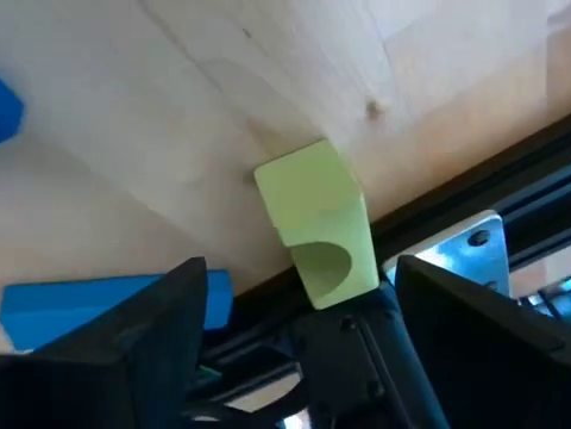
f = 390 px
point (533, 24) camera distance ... 12 cm
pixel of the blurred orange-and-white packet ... can't see any blurred orange-and-white packet
